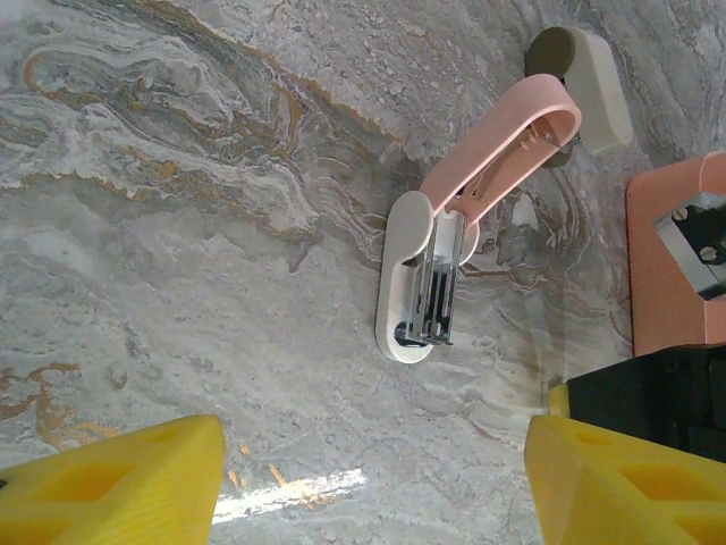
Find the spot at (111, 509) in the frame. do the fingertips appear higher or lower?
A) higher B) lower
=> A
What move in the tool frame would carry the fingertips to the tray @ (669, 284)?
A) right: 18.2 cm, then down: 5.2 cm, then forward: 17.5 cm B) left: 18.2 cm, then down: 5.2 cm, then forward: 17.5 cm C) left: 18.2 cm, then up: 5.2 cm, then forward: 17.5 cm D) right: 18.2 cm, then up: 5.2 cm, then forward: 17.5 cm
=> A
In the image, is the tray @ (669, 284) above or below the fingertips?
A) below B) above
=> B
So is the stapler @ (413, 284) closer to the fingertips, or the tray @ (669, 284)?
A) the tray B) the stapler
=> B
